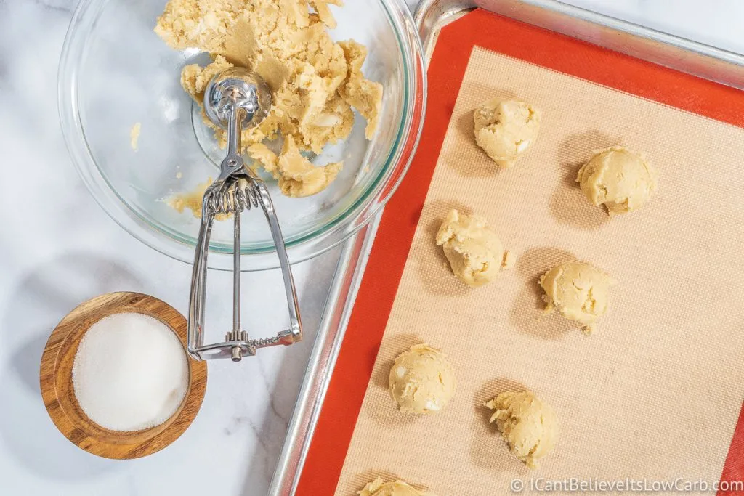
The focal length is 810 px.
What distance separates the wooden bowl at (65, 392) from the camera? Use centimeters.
52.3cm
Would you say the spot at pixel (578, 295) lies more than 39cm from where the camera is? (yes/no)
Yes
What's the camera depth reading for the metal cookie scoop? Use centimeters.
45.1cm
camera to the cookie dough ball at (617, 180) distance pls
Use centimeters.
52.6cm
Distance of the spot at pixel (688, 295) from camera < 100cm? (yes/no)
Yes
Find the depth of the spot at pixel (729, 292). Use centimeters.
54.9cm
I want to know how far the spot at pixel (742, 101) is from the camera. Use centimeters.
54.9cm
